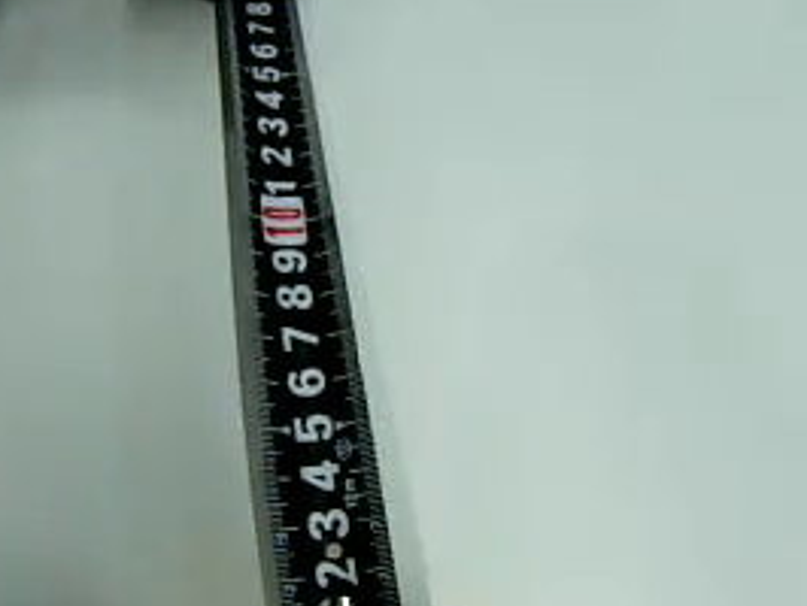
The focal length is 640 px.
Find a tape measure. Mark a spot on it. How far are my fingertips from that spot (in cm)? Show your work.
Where the fingertips would meet: at (371, 604), depth ≈ 12.5 cm
Tape measure: at (317, 462), depth ≈ 11.8 cm
Forward = object depth - fingertip depth = 11.8 - 12.5 = -0.7 cm
Right of the fingertips ≈ -1.1 cm
Down from the fingertips ≈ -3.3 cm
Total distance = √(forward² + right² + down²) = √((-0.7)² + (-1.1)² + (-3.3)²) = 3.5 cm
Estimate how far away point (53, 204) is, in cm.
16.8
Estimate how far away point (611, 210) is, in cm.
16.5
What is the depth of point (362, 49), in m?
0.186
